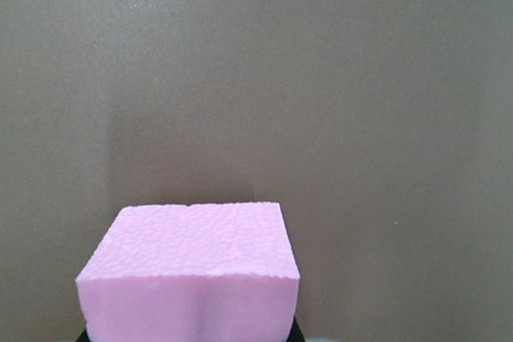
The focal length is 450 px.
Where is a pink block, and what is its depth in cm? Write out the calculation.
Location: (189, 288)
Edges: (83, 315), (293, 315)
Apparent span = 293 − 83 = 210 px
True span ≈ 5.7 cm
Depth = focal length × true span ÷ apparent span = 450 × 5.7 ÷ 210 = 12.2 cm
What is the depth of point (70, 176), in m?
0.18
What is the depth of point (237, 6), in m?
0.17
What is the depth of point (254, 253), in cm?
13.0
